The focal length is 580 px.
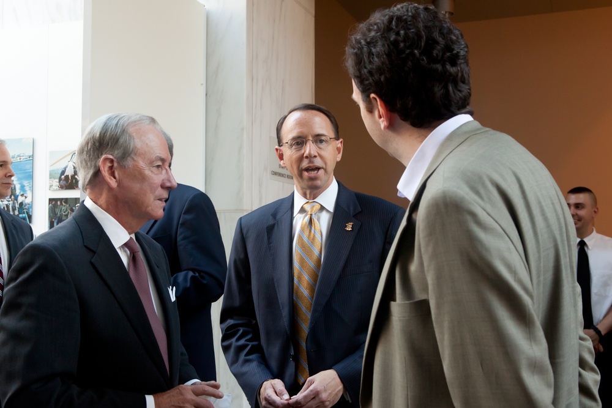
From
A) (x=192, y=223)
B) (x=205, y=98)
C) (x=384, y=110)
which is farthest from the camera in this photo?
(x=205, y=98)

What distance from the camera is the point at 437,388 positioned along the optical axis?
1.24 meters

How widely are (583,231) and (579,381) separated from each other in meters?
4.35

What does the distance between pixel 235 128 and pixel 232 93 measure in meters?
0.30

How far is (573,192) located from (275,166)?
9.50ft

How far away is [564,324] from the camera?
4.15ft

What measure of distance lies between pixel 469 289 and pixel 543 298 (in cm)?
25

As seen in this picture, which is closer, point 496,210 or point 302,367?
point 496,210

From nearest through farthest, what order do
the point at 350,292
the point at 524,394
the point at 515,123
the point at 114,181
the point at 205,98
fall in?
the point at 524,394, the point at 114,181, the point at 350,292, the point at 205,98, the point at 515,123

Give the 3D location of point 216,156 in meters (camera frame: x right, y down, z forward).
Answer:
(-0.75, -0.40, 4.89)

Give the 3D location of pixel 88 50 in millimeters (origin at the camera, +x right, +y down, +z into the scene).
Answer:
(-1303, -920, 3498)

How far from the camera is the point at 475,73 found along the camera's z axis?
375 inches

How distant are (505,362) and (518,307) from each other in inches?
4.1

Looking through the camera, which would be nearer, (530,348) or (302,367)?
(530,348)

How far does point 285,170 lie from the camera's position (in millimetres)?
5340

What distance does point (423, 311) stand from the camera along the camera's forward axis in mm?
1238

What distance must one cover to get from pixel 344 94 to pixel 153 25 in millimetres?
5902

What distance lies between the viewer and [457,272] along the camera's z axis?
1121 millimetres

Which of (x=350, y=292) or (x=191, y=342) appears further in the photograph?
(x=191, y=342)

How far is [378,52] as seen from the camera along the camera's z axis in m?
1.43

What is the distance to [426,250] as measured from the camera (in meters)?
1.17

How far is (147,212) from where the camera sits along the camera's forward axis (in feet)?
6.77

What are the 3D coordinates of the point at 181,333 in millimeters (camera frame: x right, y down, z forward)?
(-646, 670, 3029)
